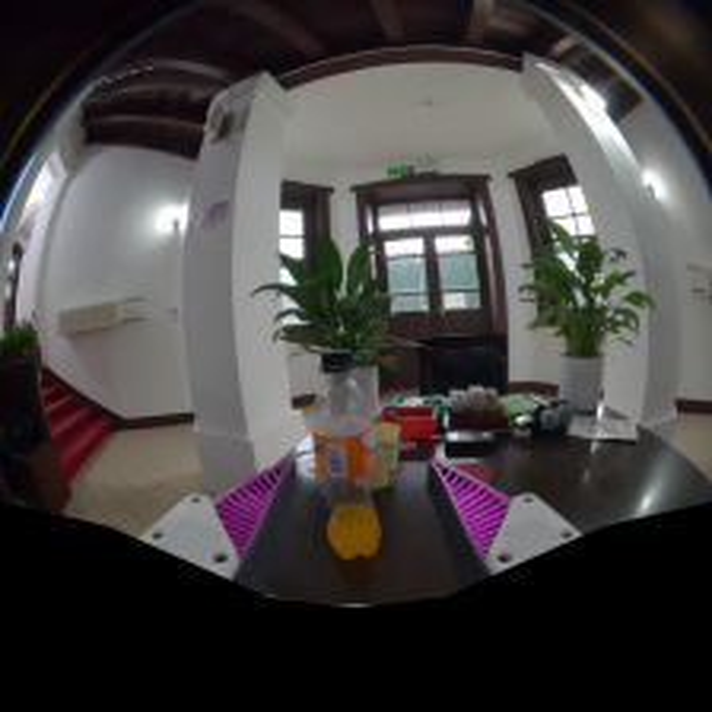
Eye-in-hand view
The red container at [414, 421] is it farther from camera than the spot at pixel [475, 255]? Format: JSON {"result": false}
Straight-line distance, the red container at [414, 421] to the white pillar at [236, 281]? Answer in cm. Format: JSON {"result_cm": 113}
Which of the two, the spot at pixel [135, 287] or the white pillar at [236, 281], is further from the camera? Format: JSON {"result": "spot at pixel [135, 287]"}
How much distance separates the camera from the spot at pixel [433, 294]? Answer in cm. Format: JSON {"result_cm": 378}
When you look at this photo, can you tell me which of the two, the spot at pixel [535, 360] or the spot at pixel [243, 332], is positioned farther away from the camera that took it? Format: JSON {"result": "spot at pixel [535, 360]"}
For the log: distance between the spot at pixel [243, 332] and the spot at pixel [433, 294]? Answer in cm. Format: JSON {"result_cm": 305}
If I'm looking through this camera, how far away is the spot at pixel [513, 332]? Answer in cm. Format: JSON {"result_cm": 322}
